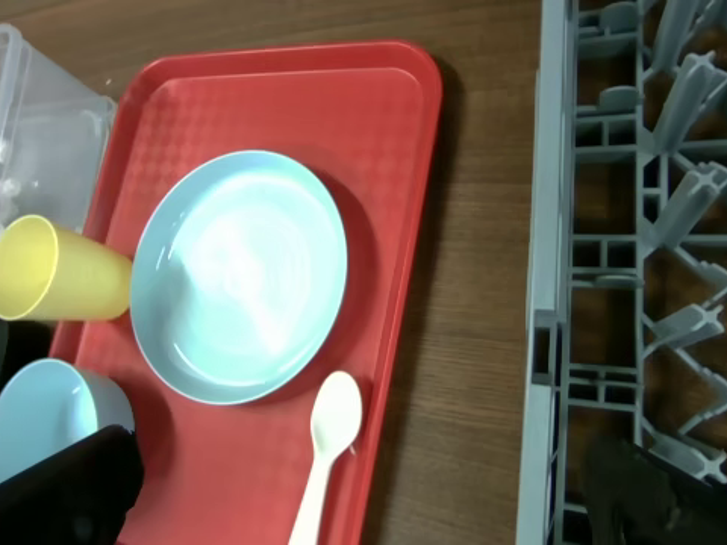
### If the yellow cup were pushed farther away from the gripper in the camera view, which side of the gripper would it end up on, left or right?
Left

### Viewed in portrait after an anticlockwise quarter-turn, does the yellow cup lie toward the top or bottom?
Bottom

